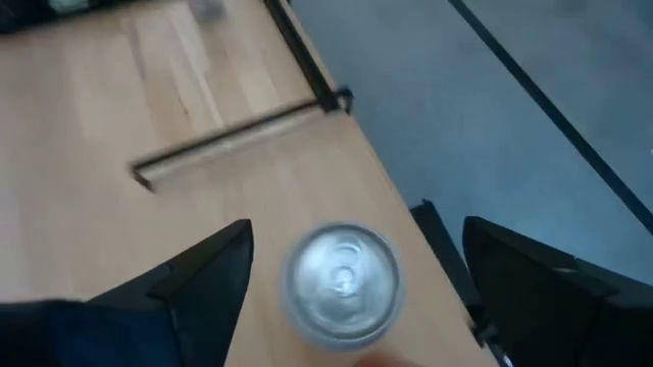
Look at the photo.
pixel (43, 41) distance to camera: 541 mm
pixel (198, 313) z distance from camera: 72 mm
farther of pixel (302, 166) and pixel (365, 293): Pixel (302, 166)
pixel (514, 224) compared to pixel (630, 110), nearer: Pixel (514, 224)
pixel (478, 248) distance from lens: 95 mm
